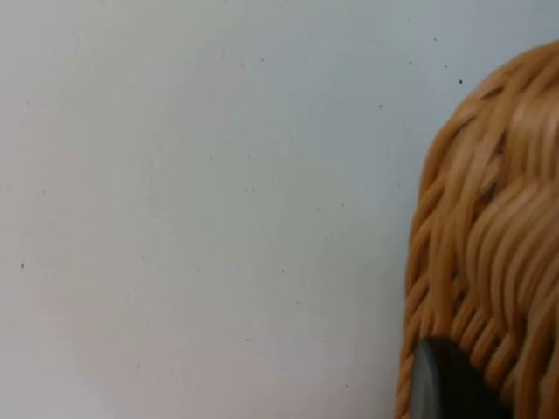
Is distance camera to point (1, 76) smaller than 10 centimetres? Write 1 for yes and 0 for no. 0
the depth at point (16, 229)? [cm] 16.8 centimetres or so.
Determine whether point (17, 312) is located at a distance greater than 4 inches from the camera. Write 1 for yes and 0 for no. 1
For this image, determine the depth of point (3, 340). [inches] About 6.5 inches from the camera.
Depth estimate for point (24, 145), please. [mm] It's about 169 millimetres away.
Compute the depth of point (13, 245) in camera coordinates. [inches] It's 6.6 inches away.
